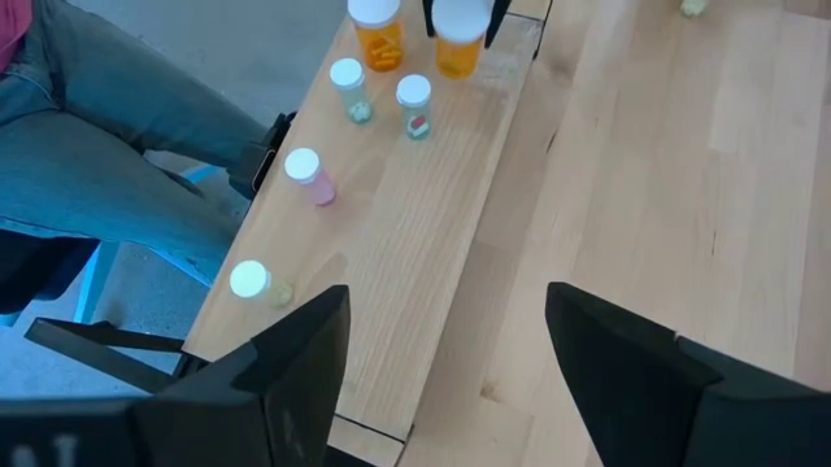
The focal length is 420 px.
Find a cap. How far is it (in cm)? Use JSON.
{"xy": [413, 86], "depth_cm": 33.2}
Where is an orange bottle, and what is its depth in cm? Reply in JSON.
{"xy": [382, 51], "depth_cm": 38.7}
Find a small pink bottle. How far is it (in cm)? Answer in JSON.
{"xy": [304, 170], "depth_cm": 31.5}
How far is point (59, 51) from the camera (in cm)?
58.1
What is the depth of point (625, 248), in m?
0.385
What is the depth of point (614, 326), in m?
0.080
